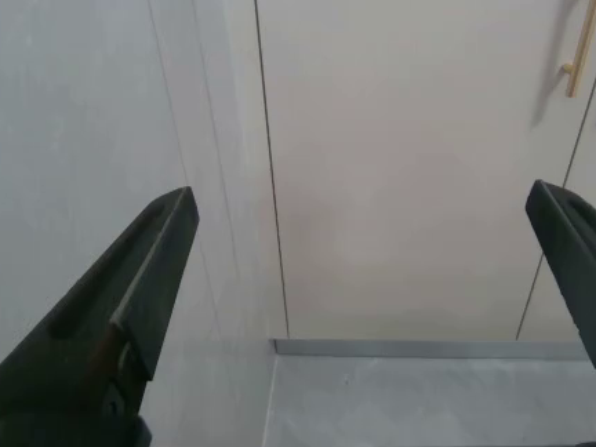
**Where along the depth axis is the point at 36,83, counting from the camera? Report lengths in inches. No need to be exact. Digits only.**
8

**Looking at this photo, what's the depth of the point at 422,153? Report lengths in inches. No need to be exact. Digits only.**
22

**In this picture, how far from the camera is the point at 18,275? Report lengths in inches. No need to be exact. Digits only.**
7

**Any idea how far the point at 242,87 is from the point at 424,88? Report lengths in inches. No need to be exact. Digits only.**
8

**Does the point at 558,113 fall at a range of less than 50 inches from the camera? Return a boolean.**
True

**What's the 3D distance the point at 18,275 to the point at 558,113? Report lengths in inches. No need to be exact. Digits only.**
22

